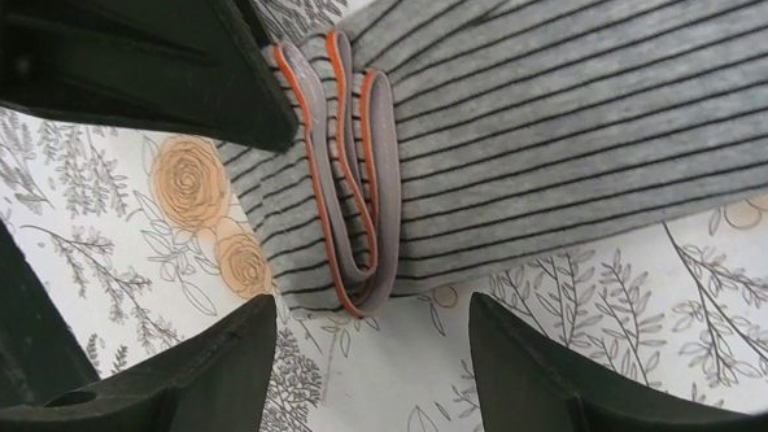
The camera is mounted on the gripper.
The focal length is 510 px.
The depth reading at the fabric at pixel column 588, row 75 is 133 mm.
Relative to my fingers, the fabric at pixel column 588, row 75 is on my right.
